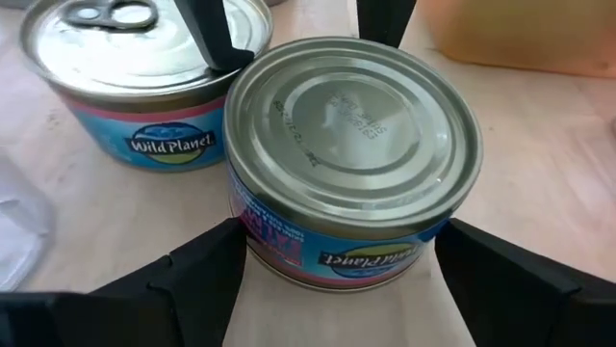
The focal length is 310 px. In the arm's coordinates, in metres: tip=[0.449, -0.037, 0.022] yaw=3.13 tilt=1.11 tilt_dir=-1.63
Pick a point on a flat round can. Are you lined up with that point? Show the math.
Flat round can: at (351, 165)
Going straight down, the gripper lands at: (339, 229)
Error right in the image ≈ -0.002 m
Error up in the image ≈ -0.001 m
Image right, in the arm's axes = (cos(yaw), sin(yaw)) = (cos(3.13), sin(3.13)) = (-1.000, 0.012)
Image up, in the arm's axes = (-sin(yaw), cos(yaw)) = (-0.012, -1.000)
Move = error right × image right + error up × image up = -0.002 × (-1.000, 0.012) + (-0.001) × (-0.012, -1.000) = (0.002, 0.001) m
Goal = tip + move = (0.449, -0.037) + (0.002, 0.001) = (0.451, -0.036) m
Distance to move = √(0.002² + 0.001²) = 0.002 m
Lined up (within 0.02 m)? 0.002 < 0.02, so yes
